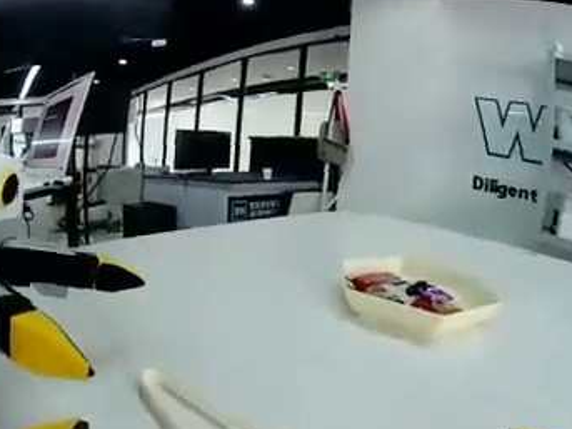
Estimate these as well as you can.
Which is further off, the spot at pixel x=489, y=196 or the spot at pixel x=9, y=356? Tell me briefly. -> The spot at pixel x=489, y=196 lies farther out.
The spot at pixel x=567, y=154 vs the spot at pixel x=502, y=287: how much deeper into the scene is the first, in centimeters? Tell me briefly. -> Roughly 127.6 centimetres farther from the camera.
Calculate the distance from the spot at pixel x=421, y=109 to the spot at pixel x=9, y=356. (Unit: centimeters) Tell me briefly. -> Around 285.7 centimetres.
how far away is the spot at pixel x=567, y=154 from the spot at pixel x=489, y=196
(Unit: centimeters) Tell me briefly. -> That's roughly 71.7 centimetres.
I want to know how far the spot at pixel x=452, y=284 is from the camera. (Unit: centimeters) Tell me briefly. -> It's roughly 44.5 centimetres from the lens.
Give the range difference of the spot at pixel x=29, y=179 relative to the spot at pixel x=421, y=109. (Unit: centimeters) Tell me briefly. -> Estimated -183.1 centimetres.
